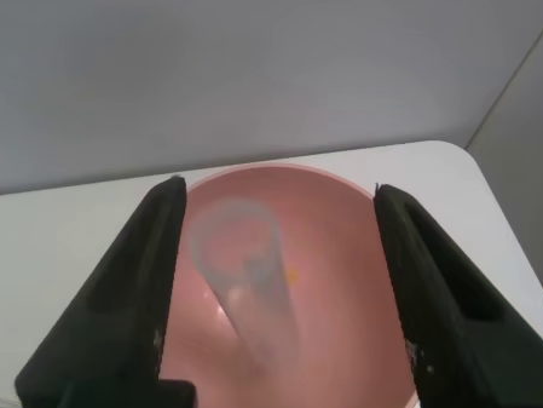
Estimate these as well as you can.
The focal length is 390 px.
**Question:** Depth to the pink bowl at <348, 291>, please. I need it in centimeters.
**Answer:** Approximately 23.9 cm

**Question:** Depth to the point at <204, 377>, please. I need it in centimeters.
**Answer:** Approximately 21.7 cm

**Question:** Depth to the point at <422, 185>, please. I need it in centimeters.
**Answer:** Approximately 30.9 cm

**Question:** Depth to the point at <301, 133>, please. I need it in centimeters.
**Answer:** Approximately 30.1 cm

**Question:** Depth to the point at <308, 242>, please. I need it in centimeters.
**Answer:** Approximately 25.0 cm

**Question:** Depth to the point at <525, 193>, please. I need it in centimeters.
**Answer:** Approximately 44.4 cm

